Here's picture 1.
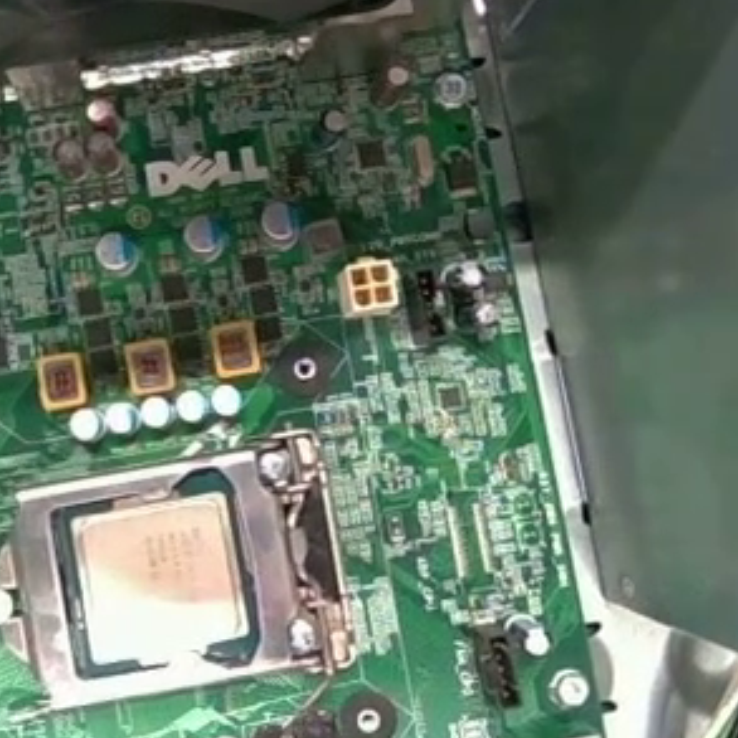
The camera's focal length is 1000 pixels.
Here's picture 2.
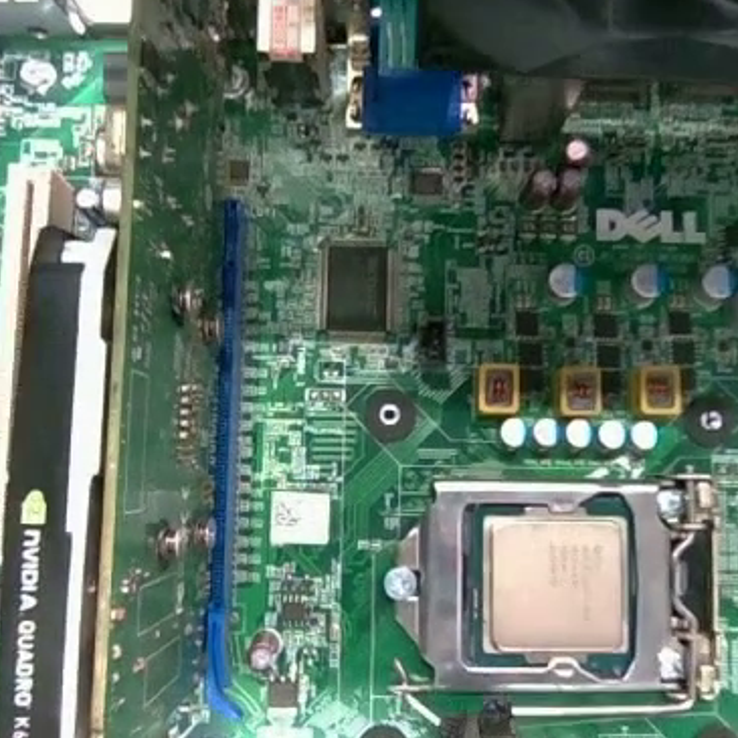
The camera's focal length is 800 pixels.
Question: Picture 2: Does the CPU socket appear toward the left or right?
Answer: right

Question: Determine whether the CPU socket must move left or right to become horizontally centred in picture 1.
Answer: right

